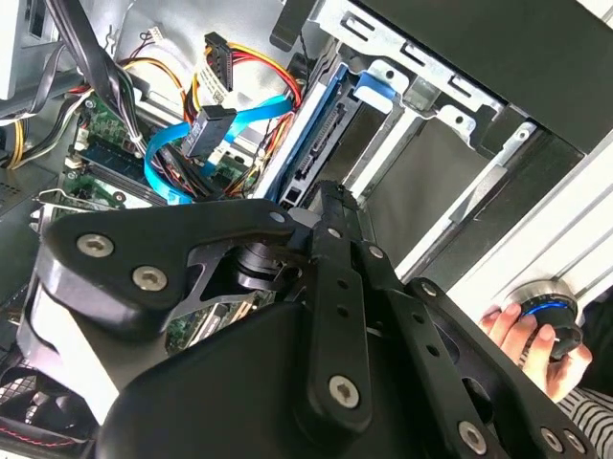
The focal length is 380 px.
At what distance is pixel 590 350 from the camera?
2.198 feet

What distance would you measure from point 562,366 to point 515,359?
6.8cm

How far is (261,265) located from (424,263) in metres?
0.101

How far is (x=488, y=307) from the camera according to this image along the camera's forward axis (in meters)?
0.423

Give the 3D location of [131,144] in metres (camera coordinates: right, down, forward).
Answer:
(-0.143, -0.069, 0.312)

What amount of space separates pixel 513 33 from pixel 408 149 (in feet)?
0.598

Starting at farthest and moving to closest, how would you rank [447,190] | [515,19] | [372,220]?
[372,220], [447,190], [515,19]

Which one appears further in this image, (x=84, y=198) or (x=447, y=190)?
(x=84, y=198)

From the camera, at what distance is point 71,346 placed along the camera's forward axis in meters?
0.068

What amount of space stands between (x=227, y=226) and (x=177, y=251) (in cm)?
1.9

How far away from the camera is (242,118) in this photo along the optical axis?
0.213m

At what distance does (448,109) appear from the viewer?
15.7 cm

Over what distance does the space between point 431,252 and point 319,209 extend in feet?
0.220

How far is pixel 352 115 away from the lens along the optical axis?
16.6 cm

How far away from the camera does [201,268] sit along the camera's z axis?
0.307 feet

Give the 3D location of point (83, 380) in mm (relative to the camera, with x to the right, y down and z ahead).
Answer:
(-39, 27, 66)

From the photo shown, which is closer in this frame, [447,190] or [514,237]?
[447,190]

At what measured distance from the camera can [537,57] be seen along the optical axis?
132 millimetres

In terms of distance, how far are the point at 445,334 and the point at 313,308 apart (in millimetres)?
48

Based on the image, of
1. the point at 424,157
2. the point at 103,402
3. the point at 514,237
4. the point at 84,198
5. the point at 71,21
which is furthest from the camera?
the point at 514,237

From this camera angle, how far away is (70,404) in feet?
1.072

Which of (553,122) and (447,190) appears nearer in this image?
(553,122)

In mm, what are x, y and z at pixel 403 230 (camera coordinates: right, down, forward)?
(67, 2, 257)
